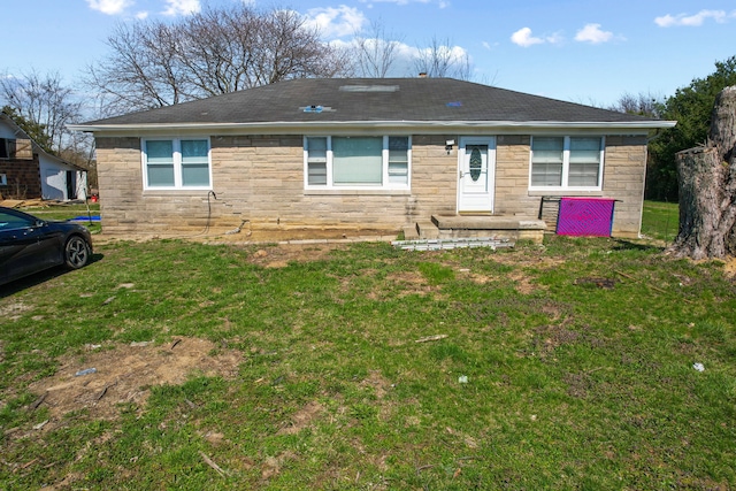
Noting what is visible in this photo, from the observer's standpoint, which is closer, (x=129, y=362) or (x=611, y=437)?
(x=611, y=437)

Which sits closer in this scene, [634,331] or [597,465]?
[597,465]

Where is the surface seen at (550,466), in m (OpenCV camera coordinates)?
(1.18, 1.43, 2.95)

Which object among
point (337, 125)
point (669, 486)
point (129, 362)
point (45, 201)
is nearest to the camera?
point (669, 486)

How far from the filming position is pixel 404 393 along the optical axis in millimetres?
3822

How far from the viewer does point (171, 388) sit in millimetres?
3908

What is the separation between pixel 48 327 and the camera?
5379 mm

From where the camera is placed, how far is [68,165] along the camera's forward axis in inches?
1152

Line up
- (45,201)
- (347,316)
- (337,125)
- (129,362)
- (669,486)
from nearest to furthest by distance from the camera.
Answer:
(669,486) → (129,362) → (347,316) → (337,125) → (45,201)

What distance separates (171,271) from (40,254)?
2.00m

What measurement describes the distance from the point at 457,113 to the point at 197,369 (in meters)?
9.60

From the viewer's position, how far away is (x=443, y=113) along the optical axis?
38.7 feet

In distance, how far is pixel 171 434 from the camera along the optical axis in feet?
10.8

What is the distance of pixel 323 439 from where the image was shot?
3.22m

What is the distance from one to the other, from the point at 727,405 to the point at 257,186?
34.9 feet

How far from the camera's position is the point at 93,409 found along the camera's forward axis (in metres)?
3.62

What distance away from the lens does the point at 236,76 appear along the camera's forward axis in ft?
103

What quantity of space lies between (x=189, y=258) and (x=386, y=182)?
17.7 feet

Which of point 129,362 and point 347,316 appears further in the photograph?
point 347,316

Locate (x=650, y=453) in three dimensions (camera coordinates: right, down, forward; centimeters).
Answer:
(191, 140, 307)

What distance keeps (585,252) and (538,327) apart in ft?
14.2

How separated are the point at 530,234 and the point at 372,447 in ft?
25.0

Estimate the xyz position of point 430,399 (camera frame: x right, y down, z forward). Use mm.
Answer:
(514, 1265, 3732)
